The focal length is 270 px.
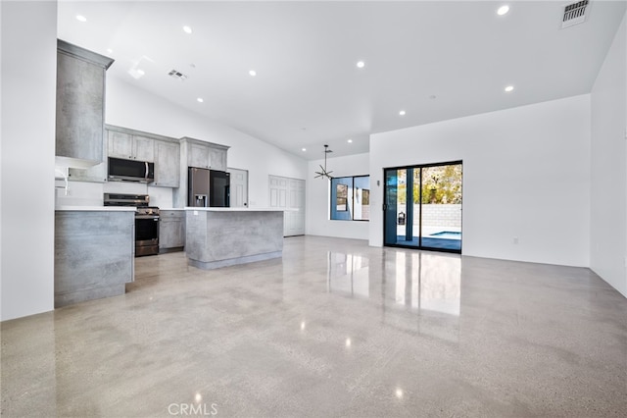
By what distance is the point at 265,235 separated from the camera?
521cm

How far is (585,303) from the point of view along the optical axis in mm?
2910

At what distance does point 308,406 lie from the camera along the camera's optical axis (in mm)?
1315

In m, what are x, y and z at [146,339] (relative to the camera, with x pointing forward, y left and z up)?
(1.99, 1.21, -0.95)

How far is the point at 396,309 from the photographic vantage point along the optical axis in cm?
266

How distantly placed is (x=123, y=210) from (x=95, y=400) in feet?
7.12

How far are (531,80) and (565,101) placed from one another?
1083 mm

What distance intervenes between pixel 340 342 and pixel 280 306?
90cm

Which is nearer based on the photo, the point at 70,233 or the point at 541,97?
the point at 70,233

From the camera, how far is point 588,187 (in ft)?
15.9

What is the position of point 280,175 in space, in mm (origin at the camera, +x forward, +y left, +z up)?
(9461, 1132, 1165)

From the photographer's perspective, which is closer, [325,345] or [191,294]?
[325,345]

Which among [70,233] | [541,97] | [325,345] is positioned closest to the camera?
[325,345]

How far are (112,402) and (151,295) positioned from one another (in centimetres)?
188

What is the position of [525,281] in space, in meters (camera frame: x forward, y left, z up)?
(3.88, -3.00, -1.02)

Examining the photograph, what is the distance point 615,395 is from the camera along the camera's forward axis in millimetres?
1424

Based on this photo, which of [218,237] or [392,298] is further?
[218,237]

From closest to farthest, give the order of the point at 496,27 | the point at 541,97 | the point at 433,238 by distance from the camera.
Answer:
the point at 496,27, the point at 541,97, the point at 433,238

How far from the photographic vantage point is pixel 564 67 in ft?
13.8

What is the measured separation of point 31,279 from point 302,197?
330 inches

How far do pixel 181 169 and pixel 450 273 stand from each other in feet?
20.1

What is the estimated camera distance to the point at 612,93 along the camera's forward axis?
3734 millimetres

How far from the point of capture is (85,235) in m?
2.78
